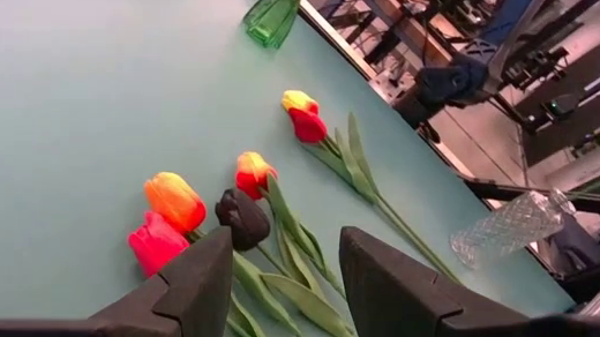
[request] If the gripper moved a little to the left in this view, would it get closer to the orange tulip seen at [175, 201]?
[reply] Yes
[request] Would it be wrong to say the red tulip seen at [157, 242] is in the right half of the picture?
[reply] Yes
